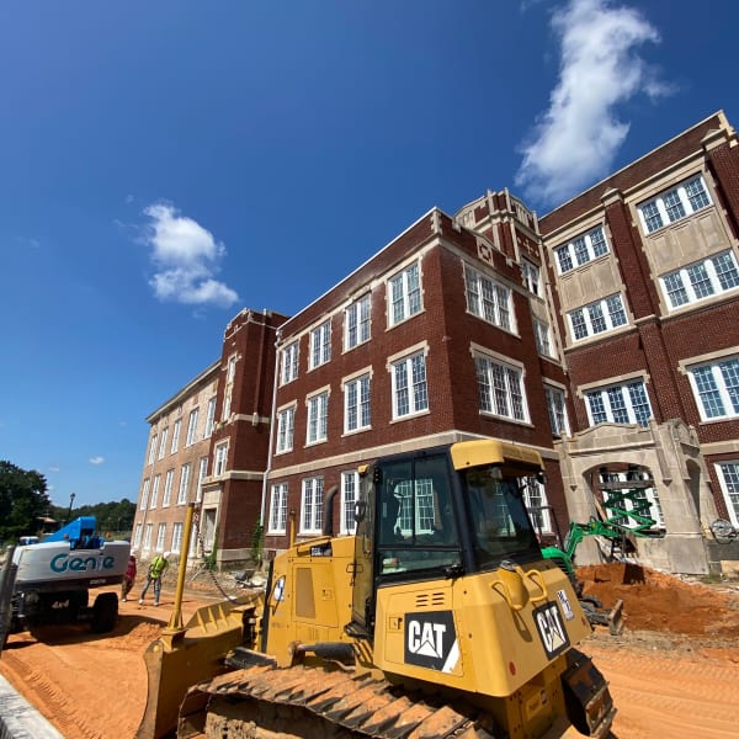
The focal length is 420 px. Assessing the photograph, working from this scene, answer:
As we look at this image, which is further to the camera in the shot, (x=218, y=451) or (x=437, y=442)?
(x=218, y=451)

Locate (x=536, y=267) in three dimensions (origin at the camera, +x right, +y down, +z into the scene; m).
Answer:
(9.22, -5.61, 22.98)

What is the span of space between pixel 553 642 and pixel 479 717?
0.91 metres

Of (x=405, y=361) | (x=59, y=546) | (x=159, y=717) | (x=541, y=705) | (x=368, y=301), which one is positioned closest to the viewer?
(x=541, y=705)

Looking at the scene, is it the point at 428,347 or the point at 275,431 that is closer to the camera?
the point at 428,347

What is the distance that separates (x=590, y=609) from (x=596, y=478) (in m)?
8.09

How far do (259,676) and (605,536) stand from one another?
486 inches

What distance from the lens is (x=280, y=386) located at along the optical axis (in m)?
24.2

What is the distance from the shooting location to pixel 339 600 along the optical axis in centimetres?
444

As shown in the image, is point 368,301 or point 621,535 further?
point 368,301

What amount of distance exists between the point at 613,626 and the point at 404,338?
10.8m

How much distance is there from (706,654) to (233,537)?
753 inches

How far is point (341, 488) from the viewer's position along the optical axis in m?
17.8

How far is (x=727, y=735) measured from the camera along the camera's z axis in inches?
186

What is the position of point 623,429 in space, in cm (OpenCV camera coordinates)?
(923, 217, 1510)

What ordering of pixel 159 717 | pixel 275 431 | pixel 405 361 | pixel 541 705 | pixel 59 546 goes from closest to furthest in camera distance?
1. pixel 541 705
2. pixel 159 717
3. pixel 59 546
4. pixel 405 361
5. pixel 275 431

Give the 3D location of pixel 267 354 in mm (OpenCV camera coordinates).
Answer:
(-6329, -959, 25922)

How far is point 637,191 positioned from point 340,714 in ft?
81.2

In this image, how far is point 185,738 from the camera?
455 cm

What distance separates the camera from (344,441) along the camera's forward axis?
17.9 meters

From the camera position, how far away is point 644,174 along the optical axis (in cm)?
2039

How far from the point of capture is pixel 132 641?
30.5 feet

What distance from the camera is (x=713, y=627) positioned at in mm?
8508
